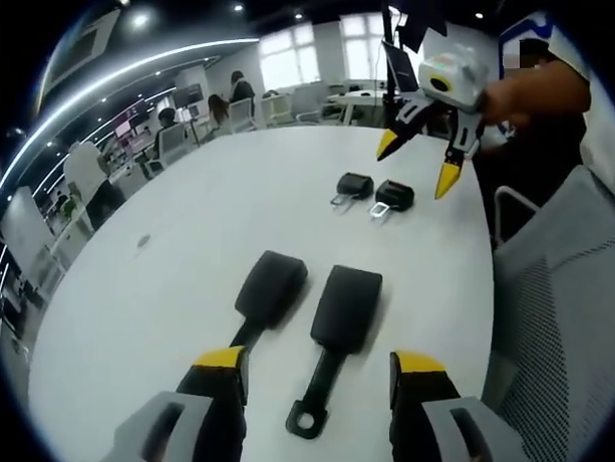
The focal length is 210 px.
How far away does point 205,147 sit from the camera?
2.966 feet

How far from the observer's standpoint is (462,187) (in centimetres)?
32.7

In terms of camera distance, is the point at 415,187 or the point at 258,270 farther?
the point at 415,187

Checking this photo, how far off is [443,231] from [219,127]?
2.812 meters

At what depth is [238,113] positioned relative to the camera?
223.0 centimetres

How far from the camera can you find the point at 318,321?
6.48 inches

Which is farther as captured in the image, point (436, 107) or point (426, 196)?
point (426, 196)

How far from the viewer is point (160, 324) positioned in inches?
8.16

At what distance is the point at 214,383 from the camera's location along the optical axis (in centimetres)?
6.2

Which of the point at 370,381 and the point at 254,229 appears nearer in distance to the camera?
the point at 370,381

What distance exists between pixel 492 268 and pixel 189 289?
396 millimetres

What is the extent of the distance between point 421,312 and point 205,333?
0.230 metres

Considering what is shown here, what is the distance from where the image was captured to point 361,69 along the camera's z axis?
3263 millimetres

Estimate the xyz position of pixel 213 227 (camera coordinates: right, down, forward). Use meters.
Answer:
(-0.163, -0.008, 0.343)

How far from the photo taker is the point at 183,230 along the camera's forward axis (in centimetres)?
35.7

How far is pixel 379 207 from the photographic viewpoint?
308 millimetres

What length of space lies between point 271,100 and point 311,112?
0.799 metres

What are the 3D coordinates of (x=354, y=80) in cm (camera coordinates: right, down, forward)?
(90.8, -308.0, 346.9)

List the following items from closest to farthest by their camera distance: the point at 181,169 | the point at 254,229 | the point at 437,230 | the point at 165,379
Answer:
the point at 165,379 → the point at 437,230 → the point at 254,229 → the point at 181,169

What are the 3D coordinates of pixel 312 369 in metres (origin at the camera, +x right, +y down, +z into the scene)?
(0.003, 0.119, 0.157)

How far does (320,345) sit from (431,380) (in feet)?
0.408

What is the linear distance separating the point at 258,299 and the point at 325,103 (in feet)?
8.575

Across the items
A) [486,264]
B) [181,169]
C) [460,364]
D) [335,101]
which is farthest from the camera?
[335,101]
